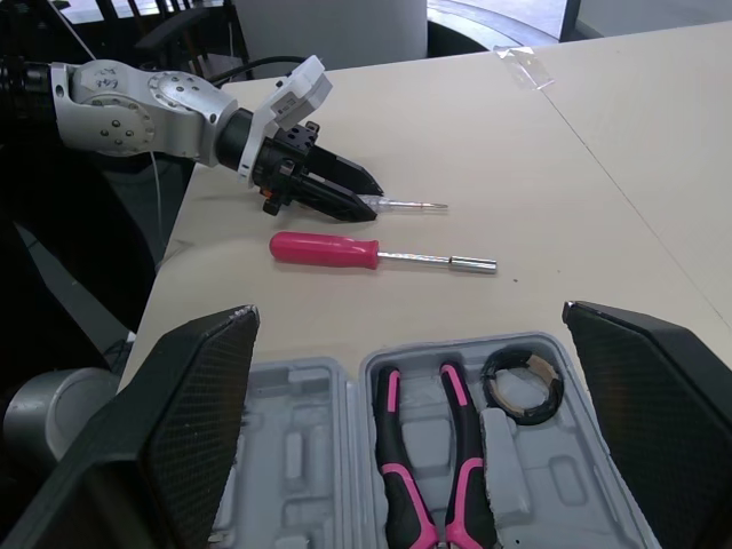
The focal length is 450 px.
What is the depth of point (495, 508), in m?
0.209
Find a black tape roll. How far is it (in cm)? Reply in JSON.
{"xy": [507, 359], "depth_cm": 26.3}
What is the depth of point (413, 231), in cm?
37.6
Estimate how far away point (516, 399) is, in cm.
25.3
